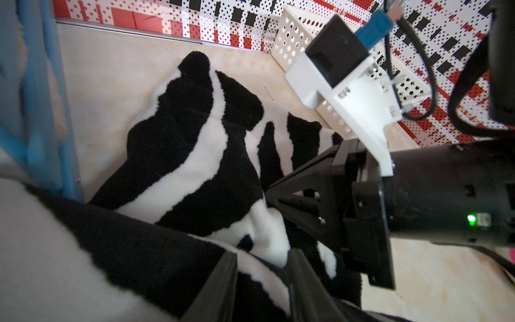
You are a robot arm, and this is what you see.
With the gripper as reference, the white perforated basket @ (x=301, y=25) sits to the right.
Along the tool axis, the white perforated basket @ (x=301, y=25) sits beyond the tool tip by 30.2 cm.
